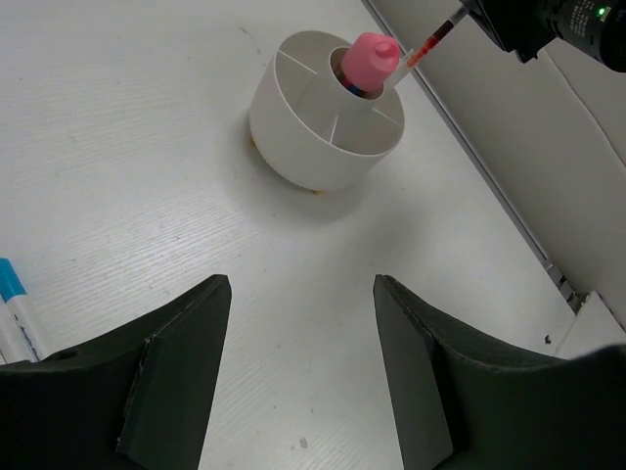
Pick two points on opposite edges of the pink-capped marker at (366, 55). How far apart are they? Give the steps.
Physical size ≈ 4.0 cm
Opposite edges: (353, 45), (389, 74)
Size in pixels = sqrt((389 - 353)^2 + (74 - 45)^2) = 46 px
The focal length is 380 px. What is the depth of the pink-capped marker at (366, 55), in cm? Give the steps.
Depth = focal length * physical size / size in pixels = 380 * 4.0 / 46 = 33.0 cm
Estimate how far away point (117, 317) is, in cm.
29.1
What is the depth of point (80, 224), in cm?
30.3
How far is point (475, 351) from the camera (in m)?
0.074
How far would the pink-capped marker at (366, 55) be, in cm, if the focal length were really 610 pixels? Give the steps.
Depth = focal length * physical size / size in pixels = 610 * 4.0 / 46 = 53.0 cm
